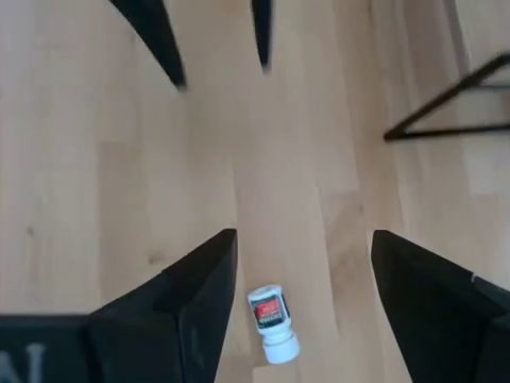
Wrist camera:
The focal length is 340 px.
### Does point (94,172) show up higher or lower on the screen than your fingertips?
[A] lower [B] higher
[B] higher

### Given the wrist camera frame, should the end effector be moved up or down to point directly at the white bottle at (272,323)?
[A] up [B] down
[B] down

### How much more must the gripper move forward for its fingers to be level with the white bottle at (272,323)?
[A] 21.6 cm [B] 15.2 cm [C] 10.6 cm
[B] 15.2 cm

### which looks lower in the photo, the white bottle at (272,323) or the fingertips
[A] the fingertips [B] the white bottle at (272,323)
[B] the white bottle at (272,323)

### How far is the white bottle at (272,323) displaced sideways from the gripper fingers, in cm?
0.6 cm to the left.

